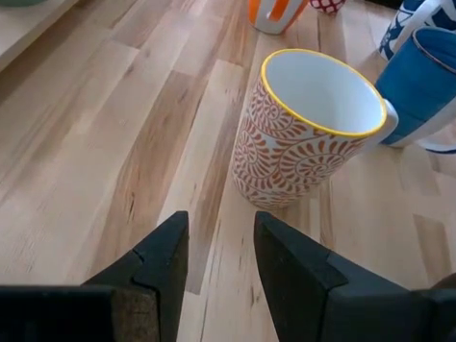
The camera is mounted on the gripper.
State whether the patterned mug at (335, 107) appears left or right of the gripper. Right
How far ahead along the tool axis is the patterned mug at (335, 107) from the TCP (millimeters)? 142 mm
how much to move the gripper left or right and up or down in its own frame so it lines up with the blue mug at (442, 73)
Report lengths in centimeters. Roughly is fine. Right 20 cm; up 4 cm
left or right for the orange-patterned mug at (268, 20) Right
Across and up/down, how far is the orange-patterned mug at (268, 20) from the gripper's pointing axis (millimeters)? Right 85 mm; up 105 mm
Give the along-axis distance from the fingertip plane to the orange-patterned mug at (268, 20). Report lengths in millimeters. 367 mm
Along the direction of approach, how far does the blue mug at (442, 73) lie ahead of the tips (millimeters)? 183 mm
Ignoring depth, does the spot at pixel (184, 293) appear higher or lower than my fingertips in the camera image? Lower
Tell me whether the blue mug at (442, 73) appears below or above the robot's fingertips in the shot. Above
